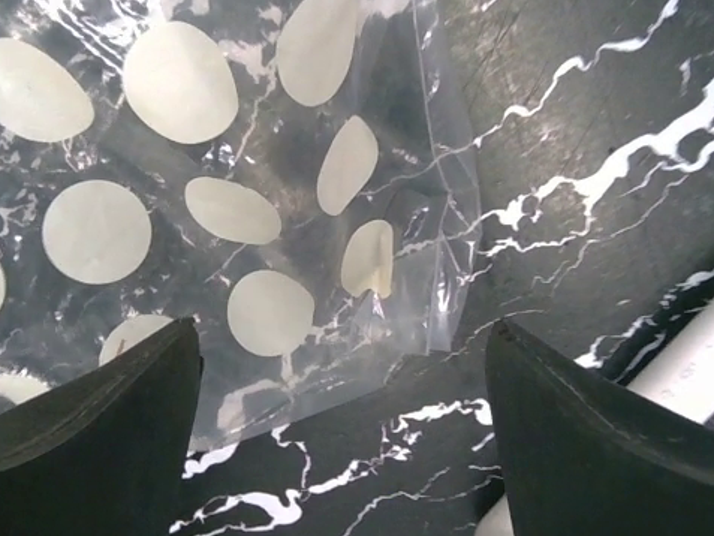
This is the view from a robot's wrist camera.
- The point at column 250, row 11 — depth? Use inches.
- Approximately 5.7in.
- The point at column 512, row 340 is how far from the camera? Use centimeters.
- 12.8cm, roughly.
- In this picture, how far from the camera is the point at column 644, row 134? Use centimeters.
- Roughly 22.2cm from the viewpoint.
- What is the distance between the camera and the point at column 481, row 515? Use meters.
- That's 0.273m.
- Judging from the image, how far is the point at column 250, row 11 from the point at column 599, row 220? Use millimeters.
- I'd say 146mm.
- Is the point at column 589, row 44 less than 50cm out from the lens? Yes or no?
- yes
